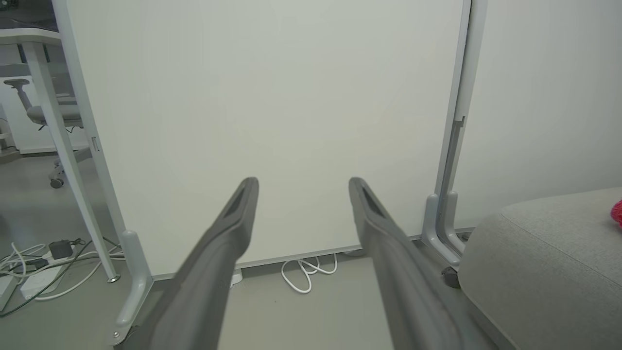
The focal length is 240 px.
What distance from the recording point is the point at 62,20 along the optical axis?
0.476 meters

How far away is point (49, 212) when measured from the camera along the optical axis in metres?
1.343

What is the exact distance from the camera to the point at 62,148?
0.678 m

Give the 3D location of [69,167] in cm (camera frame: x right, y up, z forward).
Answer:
(-74.6, 0.3, 69.9)

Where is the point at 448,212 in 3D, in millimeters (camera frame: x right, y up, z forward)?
(496, -161, 858)

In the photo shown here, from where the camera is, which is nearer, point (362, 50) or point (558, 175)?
point (362, 50)

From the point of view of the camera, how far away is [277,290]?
75.6 centimetres

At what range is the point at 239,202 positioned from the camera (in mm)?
92

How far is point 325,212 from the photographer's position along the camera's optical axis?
764mm

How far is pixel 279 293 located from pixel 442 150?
69.8 cm

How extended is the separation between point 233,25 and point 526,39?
85.1 cm

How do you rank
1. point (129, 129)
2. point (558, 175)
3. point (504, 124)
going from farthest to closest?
point (558, 175), point (504, 124), point (129, 129)

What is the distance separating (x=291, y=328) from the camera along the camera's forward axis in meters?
0.633

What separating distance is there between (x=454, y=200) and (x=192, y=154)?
0.871 m

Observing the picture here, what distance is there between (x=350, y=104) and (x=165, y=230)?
0.641m

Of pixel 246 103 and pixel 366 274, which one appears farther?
pixel 366 274

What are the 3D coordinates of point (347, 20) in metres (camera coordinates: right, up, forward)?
(0.090, 0.372, 0.592)

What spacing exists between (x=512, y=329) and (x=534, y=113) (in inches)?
27.92

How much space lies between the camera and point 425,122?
728 millimetres

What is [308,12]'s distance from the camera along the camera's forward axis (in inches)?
22.41

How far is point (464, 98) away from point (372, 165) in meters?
0.354

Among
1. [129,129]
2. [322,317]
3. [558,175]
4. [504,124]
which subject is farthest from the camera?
[558,175]

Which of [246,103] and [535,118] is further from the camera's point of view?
[535,118]
